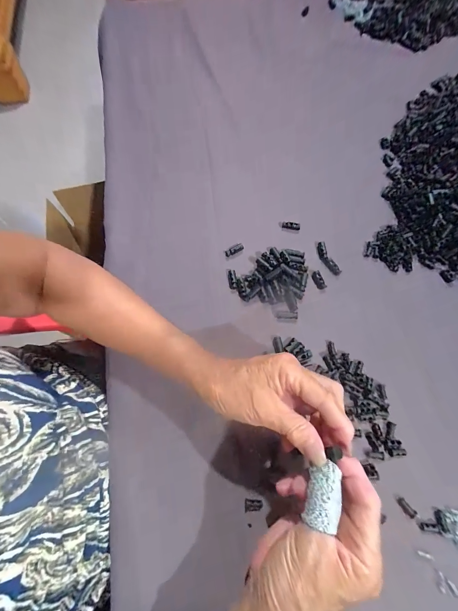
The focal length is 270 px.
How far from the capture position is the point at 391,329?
63.4 centimetres

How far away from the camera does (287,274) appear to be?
13.49 inches

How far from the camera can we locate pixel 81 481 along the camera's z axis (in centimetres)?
25.1

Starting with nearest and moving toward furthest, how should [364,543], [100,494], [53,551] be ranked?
[364,543] → [53,551] → [100,494]

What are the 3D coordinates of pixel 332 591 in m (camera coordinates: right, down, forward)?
(0.066, 0.182, 0.175)

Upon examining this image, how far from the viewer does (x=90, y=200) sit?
73.5 cm

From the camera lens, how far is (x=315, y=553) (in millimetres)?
180

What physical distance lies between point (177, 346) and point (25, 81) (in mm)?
1399

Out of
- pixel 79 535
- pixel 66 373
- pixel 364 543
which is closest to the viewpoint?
pixel 364 543

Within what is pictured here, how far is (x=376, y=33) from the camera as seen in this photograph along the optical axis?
1.792 ft

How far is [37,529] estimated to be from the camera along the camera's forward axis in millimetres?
207

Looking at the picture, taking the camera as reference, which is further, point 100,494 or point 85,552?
point 100,494

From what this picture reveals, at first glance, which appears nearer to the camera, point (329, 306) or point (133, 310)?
point (133, 310)

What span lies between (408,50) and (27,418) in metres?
0.859

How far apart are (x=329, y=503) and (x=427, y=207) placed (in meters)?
0.385

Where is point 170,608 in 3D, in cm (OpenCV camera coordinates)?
(-5.0, 25.8, 23.4)

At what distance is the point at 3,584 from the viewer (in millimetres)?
179

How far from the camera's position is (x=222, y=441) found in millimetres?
284

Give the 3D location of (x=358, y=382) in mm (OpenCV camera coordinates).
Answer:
(143, 86, 304)

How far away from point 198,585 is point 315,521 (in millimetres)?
138

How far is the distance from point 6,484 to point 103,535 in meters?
0.136

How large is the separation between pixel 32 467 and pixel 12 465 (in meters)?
0.019

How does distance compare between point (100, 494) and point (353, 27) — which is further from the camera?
point (353, 27)
